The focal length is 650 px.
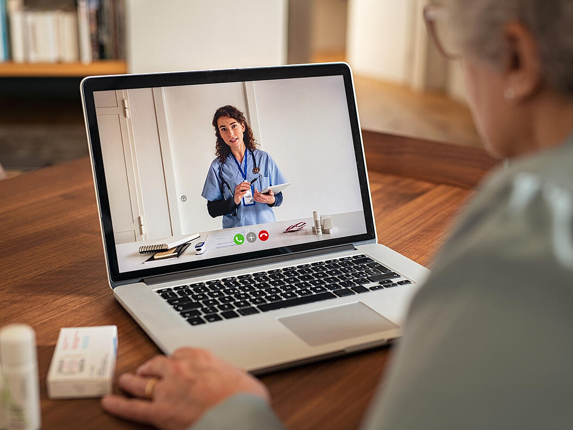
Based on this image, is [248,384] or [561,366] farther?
[248,384]

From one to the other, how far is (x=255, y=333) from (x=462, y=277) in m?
0.36

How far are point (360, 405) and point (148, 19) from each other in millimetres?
2008

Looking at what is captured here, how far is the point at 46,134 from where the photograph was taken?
2.95m

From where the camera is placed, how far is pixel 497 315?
412mm

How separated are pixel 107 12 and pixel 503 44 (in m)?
2.53

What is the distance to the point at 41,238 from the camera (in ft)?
3.47

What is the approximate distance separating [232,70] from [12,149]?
2161mm

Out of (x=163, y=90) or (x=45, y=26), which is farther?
(x=45, y=26)

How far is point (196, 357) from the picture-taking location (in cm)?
65

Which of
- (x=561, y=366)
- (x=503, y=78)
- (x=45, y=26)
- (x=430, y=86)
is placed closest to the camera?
(x=561, y=366)

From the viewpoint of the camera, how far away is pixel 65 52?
2.79 m

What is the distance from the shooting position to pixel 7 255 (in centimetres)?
99

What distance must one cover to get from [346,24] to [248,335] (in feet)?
28.0

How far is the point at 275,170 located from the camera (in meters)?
0.98

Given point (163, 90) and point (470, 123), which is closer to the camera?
point (163, 90)

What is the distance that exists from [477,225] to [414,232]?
691 mm

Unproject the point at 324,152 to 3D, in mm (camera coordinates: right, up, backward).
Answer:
(61, 98, -1027)

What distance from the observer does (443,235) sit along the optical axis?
1108 millimetres

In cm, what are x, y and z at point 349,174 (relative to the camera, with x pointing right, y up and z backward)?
(10, 6, -103)

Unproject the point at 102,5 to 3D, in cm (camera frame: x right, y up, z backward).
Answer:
(-77, 87, -271)

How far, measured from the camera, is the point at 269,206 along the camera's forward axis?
975 millimetres

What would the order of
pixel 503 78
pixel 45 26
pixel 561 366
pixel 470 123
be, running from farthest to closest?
1. pixel 470 123
2. pixel 45 26
3. pixel 503 78
4. pixel 561 366
